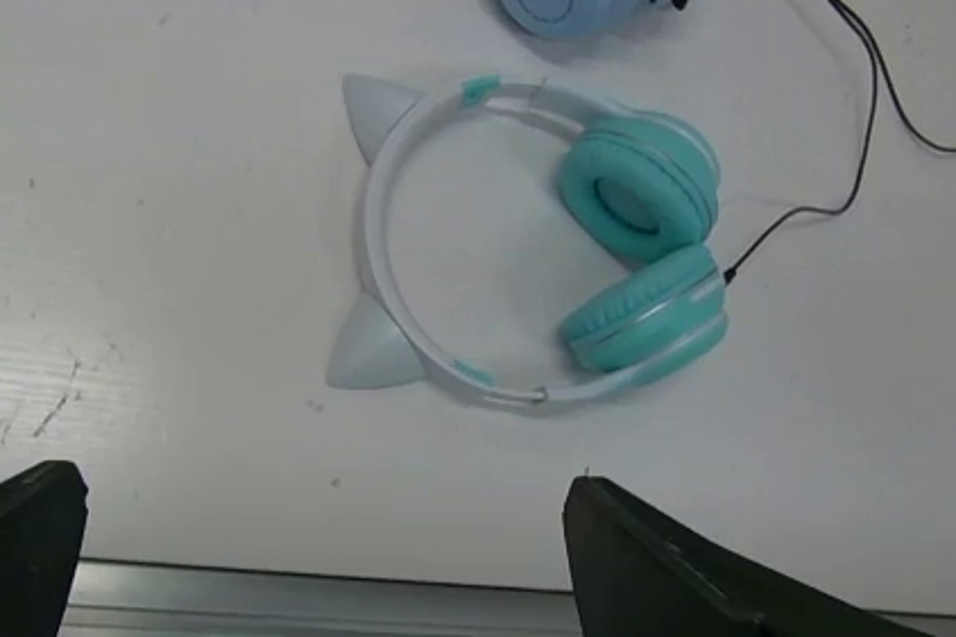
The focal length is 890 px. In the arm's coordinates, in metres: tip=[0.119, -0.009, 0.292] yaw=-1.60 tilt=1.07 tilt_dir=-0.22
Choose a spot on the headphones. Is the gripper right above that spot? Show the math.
Headphones: at (639, 173)
Where the gripper would land: (143, 511)
Offset right in the image ≈ 0.233 m
Offset up in the image ≈ 0.173 m
Image right, in the arm's axes = (cos(yaw), sin(yaw)) = (cos(-1.60), sin(-1.60)) = (-0.029, -1.000)
Image up, in the arm's axes = (-sin(yaw), cos(yaw)) = (1.000, -0.029)
Move = offset right × image right + offset up × image up = 0.233 × (-0.029, -1.000) + 0.173 × (1.000, -0.029) = (0.166, -0.238) m
Goal = tip + move = (0.119, -0.009) + (0.166, -0.238) = (0.285, -0.247) m
Distance to move = √(0.166² + (-0.238)²) = 0.290 m
Lined up (within 0.02 m)? 0.290 ≥ 0.02, so no
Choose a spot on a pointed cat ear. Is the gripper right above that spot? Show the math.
Pointed cat ear: at (379, 105)
Where the gripper would land: (143, 511)
Offset right in the image ≈ 0.116 m
Offset up in the image ≈ 0.221 m
Image right, in the arm's axes = (cos(yaw), sin(yaw)) = (cos(-1.60), sin(-1.60)) = (-0.029, -1.000)
Image up, in the arm's axes = (-sin(yaw), cos(yaw)) = (1.000, -0.029)
Move = offset right × image right + offset up × image up = 0.116 × (-0.029, -1.000) + 0.221 × (1.000, -0.029) = (0.218, -0.122) m
Goal = tip + move = (0.119, -0.009) + (0.218, -0.122) = (0.337, -0.131) m
Distance to move = √(0.218² + (-0.122)²) = 0.250 m
Lined up (within 0.02 m)? 0.250 ≥ 0.02, so no
